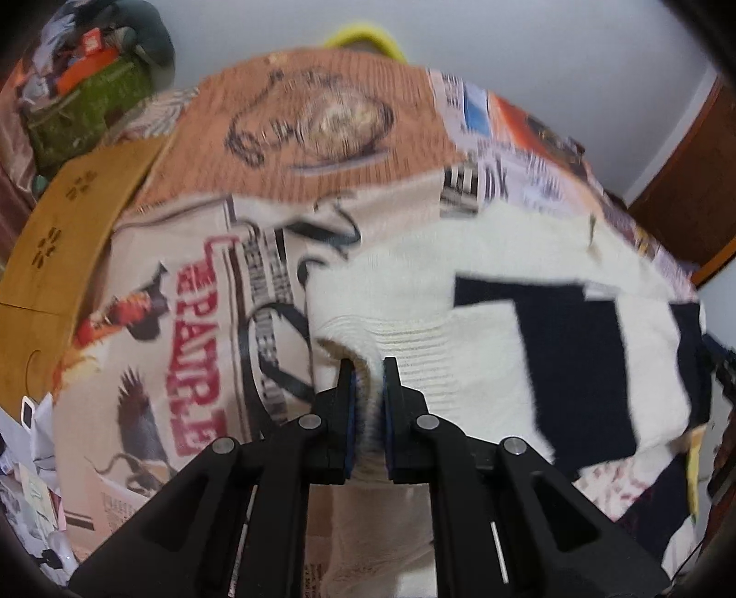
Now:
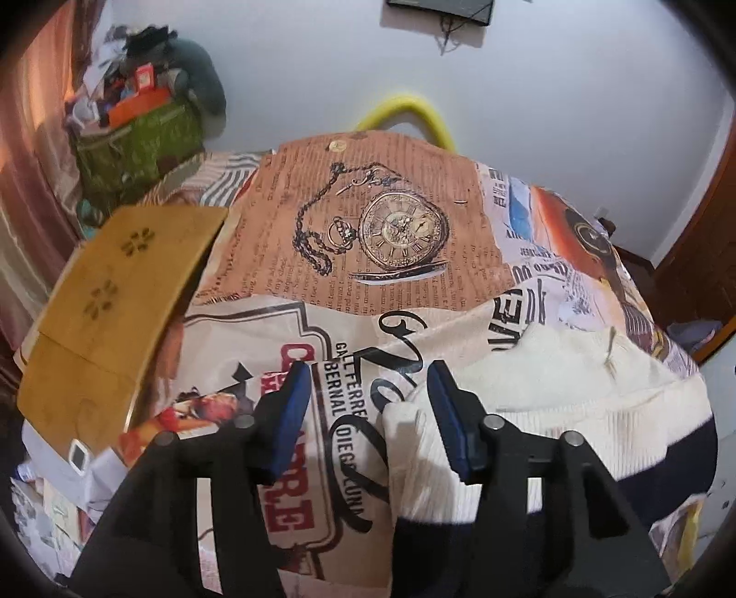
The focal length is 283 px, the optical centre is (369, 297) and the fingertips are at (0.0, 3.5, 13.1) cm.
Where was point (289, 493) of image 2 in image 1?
[198, 400]
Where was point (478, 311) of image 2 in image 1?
[424, 180]
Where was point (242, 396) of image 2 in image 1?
[156, 293]
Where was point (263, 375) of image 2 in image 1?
[180, 269]
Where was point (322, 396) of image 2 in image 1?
[241, 279]
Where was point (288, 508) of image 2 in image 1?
[197, 421]
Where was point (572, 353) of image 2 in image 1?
[544, 233]
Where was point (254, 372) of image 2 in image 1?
[171, 268]
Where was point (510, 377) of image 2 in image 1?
[469, 245]
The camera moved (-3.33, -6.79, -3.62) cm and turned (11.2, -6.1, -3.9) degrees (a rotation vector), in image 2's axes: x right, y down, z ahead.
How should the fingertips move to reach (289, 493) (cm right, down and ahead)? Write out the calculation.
Same point in image 1: (198, 400)
Lens distortion: too large to triangulate
Estimated depth ≈ 17.6 cm
Right of the camera ≈ -6.3 cm
Down from the camera ≈ 15.4 cm
Offset = (right, down, depth) − fingertips = (-6.3, 15.4, 17.6) − (0.0, 3.5, 13.1) = (-6.3, 11.9, 4.5) cm
Is that point where the fingertips would close? no
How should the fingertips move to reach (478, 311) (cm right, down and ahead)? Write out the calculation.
Same point in image 1: (424, 180)
Lens distortion: too large to triangulate
Estimated depth ≈ 27.7 cm
Right of the camera ≈ 11.3 cm
Down from the camera ≈ 1.5 cm
Offset = (right, down, depth) − fingertips = (11.3, 1.5, 27.7) − (0.0, 3.5, 13.1) = (11.3, -2.0, 14.6) cm
Is that point where the fingertips would close? no
